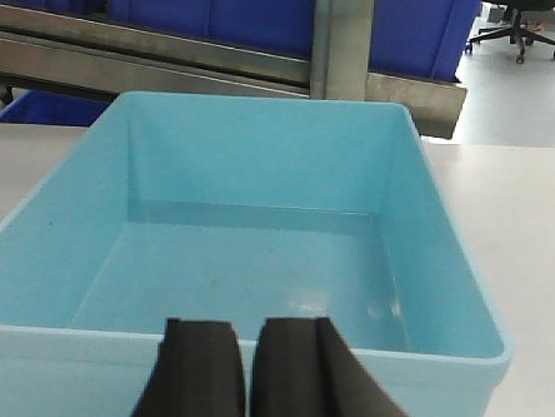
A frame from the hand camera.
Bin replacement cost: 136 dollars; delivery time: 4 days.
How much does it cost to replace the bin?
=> Replacing the bin costs 136 dollars.
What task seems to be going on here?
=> The gripper is positioned at an empty bin, but the exact task isn't clear.
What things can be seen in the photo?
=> Plastic bin, gripper fingers, tabletop, metal frame, office chair
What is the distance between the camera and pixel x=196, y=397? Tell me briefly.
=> Depth: 3.4 inches.
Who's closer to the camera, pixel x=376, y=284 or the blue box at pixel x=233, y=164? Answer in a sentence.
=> Pixel x=376, y=284 sits closer.
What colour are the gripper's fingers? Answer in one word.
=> Black
